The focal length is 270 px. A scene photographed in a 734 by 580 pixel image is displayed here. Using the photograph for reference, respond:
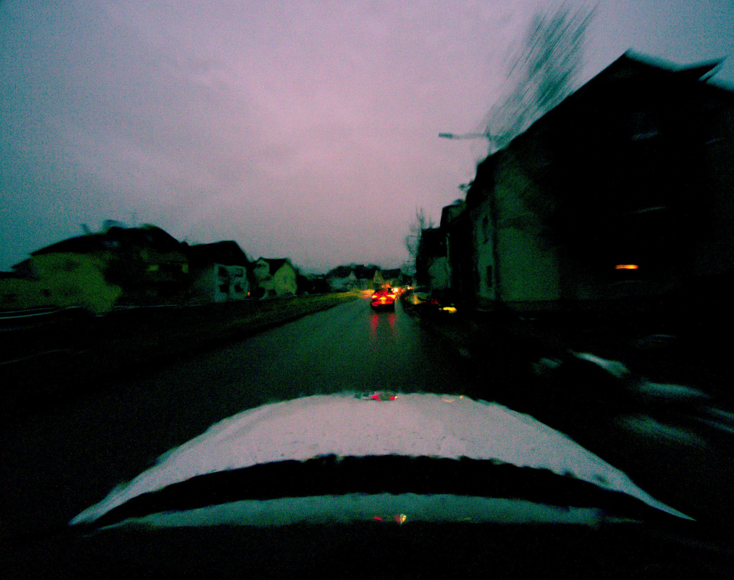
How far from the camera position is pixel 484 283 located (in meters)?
17.7

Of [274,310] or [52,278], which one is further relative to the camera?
[52,278]

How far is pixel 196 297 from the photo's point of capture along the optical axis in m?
36.2

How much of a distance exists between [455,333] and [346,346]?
3.72 meters

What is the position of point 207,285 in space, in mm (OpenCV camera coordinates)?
(-24781, -440, 41318)

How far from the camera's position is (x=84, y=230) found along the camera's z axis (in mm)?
32715

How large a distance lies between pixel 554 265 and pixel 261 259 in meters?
56.3

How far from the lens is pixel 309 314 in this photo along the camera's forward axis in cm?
1704

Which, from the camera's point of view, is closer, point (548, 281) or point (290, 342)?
point (290, 342)

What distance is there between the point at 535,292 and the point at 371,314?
336 inches

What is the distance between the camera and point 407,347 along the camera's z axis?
23.8 ft

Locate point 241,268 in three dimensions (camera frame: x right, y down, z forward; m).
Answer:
(-22.51, -3.38, 47.41)

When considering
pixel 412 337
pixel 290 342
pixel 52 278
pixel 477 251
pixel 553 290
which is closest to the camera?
pixel 290 342

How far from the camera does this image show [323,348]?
7.28 m

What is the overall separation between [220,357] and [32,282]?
42845 millimetres

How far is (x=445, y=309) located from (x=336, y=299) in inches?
780

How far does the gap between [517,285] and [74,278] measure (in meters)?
42.2

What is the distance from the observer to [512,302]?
41.7ft

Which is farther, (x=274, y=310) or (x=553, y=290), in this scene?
(x=274, y=310)

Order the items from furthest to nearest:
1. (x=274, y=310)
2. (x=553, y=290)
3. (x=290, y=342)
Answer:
(x=274, y=310) > (x=553, y=290) > (x=290, y=342)

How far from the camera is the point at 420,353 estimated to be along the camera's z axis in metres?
6.55

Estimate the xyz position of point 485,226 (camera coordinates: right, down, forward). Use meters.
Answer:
(6.59, -3.53, 15.93)

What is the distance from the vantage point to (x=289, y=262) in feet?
210
